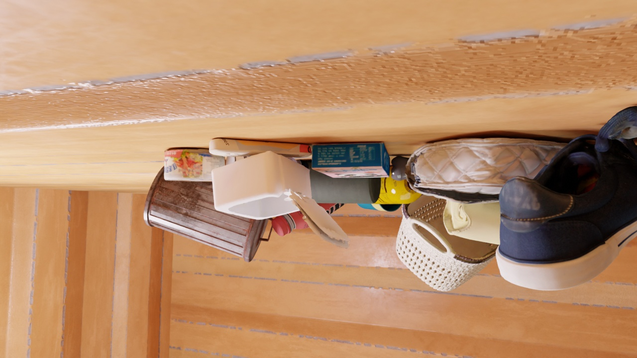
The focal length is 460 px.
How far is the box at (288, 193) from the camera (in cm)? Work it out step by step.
Edge pixels: (213, 197), (348, 236)
Actual span ~ 17.3 cm
Apparent span = sqrt((348 - 213)**2 + (236 - 197)**2) = 141 px
Depth = focal length * actual span / apparent span = 460 * 17.3 / 141 = 56.4 cm
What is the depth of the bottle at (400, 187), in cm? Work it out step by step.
Edge pixels: (379, 194), (421, 194)
Actual span ~ 7.6 cm
Apparent span = 421 - 379 = 42 px
Depth = focal length * actual span / apparent span = 460 * 7.6 / 42 = 83.2 cm
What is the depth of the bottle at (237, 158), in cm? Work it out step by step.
Edge pixels: (224, 159), (310, 162)
Actual span ~ 12.1 cm
Apparent span = sqrt((310 - 224)**2 + (162 - 159)**2) = 86 px
Depth = focal length * actual span / apparent span = 460 * 12.1 / 86 = 64.7 cm
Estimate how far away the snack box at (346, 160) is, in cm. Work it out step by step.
Edge pixels: (311, 161), (390, 159)
Actual span ~ 10.5 cm
Apparent span = sqrt((390 - 311)**2 + (161 - 159)**2) = 79 px
Depth = focal length * actual span / apparent span = 460 * 10.5 / 79 = 61.1 cm
